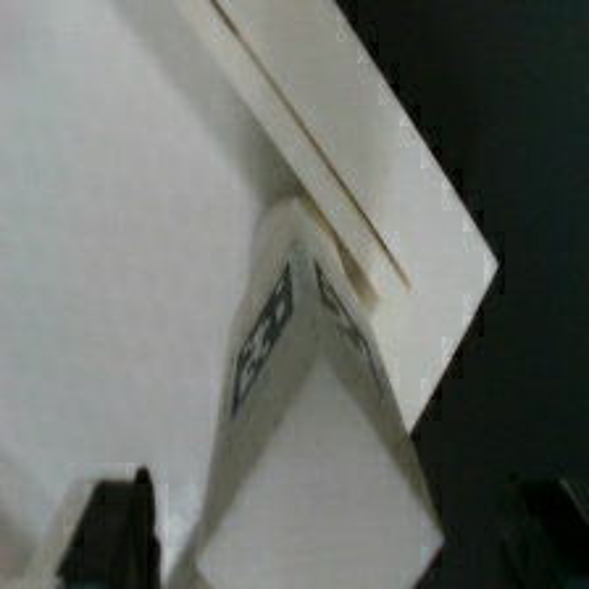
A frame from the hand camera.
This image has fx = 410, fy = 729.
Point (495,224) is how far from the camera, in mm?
157 mm
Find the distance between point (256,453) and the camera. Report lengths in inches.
2.6 in
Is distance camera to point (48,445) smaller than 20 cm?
yes
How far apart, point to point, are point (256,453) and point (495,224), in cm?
12.5 cm
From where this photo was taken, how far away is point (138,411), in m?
0.160 m
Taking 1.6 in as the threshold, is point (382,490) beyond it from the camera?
yes
